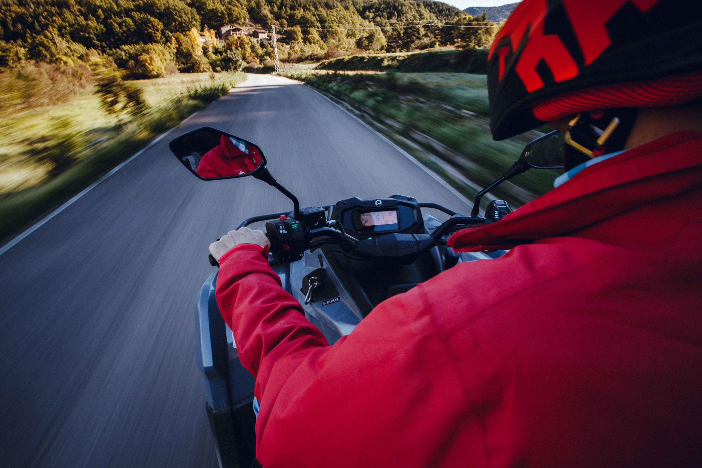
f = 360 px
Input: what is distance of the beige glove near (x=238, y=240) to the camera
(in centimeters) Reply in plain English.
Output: In this image, the depth of the beige glove near (x=238, y=240) is roughly 58.3 cm.
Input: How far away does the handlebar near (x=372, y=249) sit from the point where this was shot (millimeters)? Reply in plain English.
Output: From the viewpoint of this photo, the handlebar near (x=372, y=249) is 641 mm away.
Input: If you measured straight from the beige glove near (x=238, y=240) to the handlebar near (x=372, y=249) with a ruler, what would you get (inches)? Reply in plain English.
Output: Measured point to point, the beige glove near (x=238, y=240) and the handlebar near (x=372, y=249) are 9.0 in apart.
